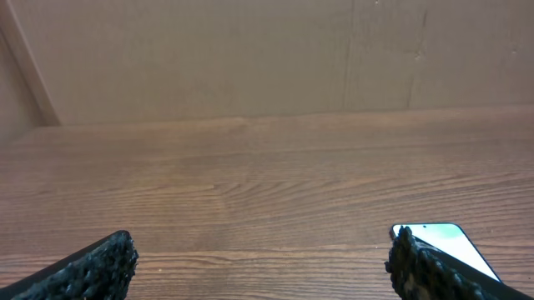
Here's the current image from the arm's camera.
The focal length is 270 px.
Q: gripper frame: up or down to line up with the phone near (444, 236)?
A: Down
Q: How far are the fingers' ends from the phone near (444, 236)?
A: Approximately 27.8 cm
